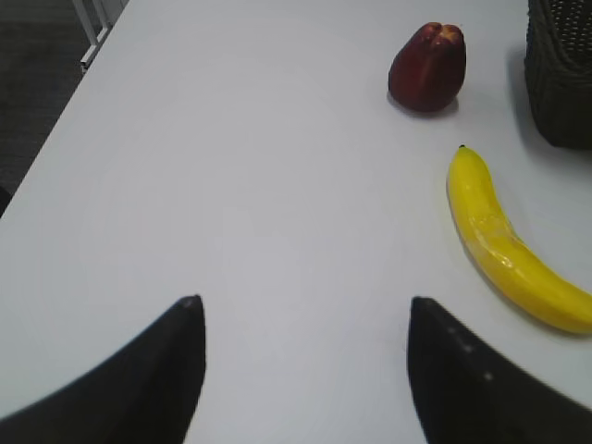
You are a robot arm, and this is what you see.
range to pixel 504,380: 7.9 centimetres.
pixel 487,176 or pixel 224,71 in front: Pixel 487,176.
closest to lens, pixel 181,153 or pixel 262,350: Pixel 262,350.
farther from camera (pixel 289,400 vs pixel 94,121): Pixel 94,121.
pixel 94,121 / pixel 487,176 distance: 41.7 centimetres.
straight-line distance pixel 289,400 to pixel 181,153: 27.6 centimetres.
